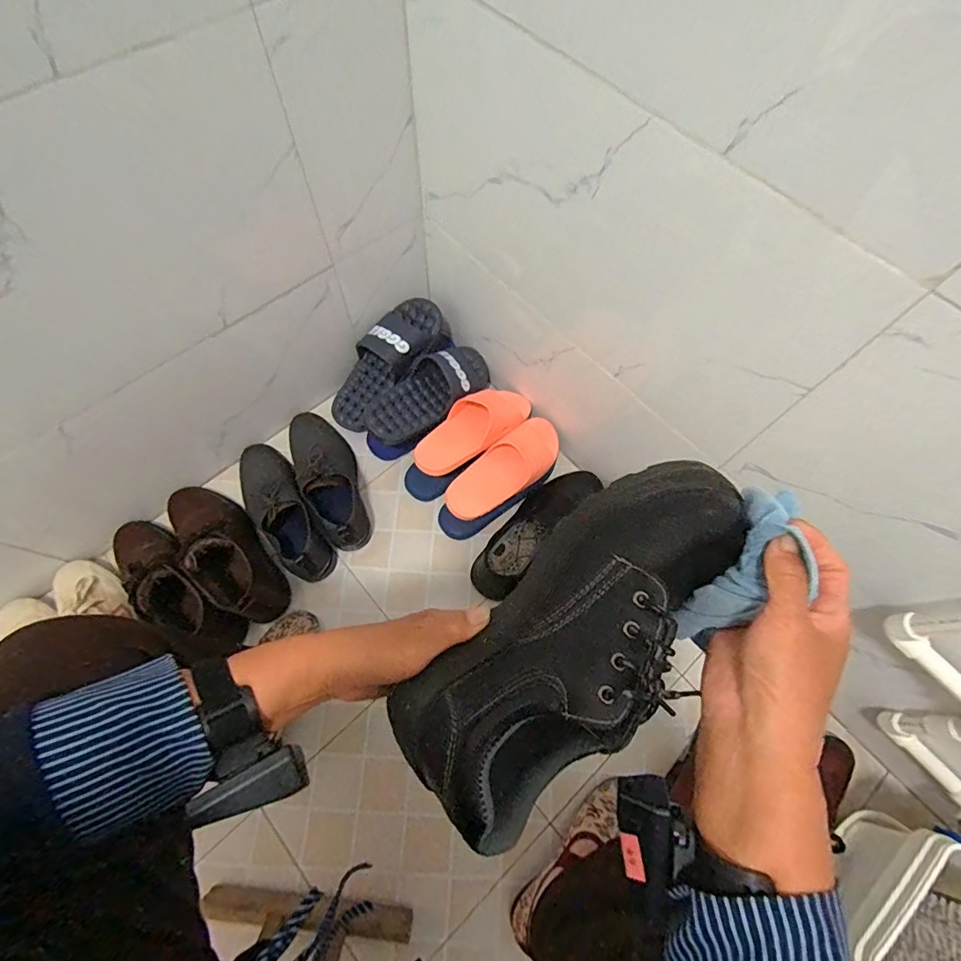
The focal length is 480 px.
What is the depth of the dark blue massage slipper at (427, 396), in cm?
85.7
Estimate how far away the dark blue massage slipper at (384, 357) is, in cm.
86.7
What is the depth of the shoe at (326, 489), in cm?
83.3
